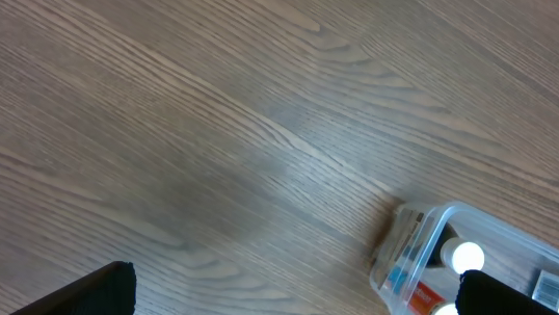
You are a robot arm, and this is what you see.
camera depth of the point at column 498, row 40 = 40 centimetres.
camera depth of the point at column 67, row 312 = 7 centimetres.
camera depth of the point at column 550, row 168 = 41 centimetres.
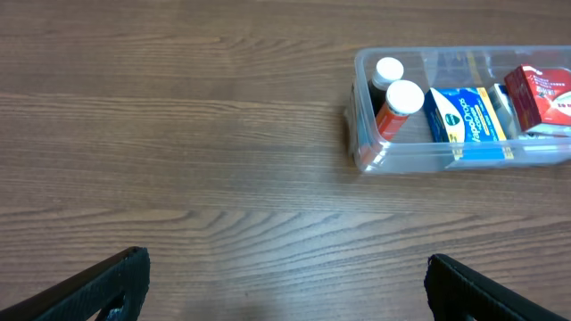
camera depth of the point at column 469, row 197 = 38 centimetres.
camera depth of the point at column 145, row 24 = 46 centimetres.
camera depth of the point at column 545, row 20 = 52 centimetres.
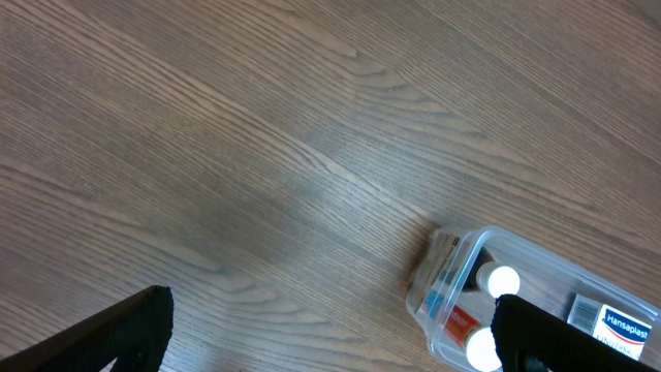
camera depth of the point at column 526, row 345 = 8 centimetres.
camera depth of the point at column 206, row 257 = 36 centimetres.
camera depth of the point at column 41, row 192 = 33 centimetres.
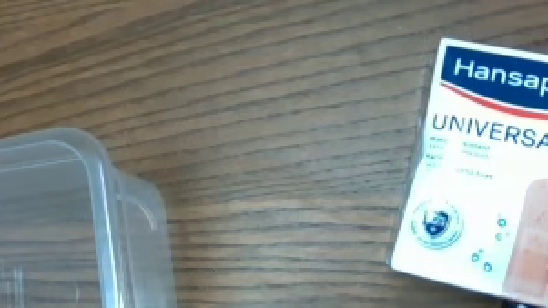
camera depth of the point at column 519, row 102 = 26 centimetres.
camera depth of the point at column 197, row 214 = 32 centimetres.
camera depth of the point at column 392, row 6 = 32 centimetres.
